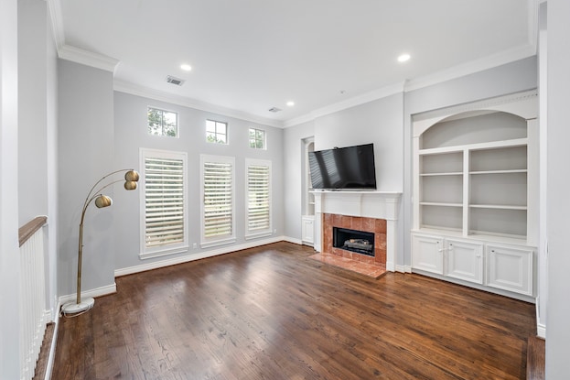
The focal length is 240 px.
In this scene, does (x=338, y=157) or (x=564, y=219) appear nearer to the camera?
(x=564, y=219)

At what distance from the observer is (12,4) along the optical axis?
1.08 m

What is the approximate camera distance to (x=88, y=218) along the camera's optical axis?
316cm

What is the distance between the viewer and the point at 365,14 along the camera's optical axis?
2416 mm

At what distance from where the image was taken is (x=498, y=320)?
2.63 metres

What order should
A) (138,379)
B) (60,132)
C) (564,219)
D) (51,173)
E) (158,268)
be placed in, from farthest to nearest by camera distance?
(158,268) > (60,132) > (51,173) > (138,379) > (564,219)

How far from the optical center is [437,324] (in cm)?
253

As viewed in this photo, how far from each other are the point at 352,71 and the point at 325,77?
1.41 feet

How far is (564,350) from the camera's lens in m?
0.65

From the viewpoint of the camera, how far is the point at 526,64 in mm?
3004

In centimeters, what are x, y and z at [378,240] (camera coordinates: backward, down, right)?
(-436, 92, 170)

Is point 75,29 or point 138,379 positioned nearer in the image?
point 138,379

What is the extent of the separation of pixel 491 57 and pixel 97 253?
5895 millimetres

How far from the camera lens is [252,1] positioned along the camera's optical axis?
2245mm

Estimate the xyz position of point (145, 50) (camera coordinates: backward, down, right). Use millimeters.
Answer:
(-3051, -1792, -1792)

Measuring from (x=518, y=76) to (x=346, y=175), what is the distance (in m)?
2.68

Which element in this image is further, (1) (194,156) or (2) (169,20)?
(1) (194,156)

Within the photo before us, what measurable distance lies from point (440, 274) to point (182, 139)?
5.02 meters

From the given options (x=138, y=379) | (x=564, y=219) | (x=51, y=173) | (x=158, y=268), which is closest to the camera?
(x=564, y=219)

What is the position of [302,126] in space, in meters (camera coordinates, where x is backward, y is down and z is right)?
(-5.95, -1.58, 0.43)

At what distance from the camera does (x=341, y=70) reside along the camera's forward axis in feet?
11.8

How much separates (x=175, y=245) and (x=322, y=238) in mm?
3007

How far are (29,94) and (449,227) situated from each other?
5623 millimetres
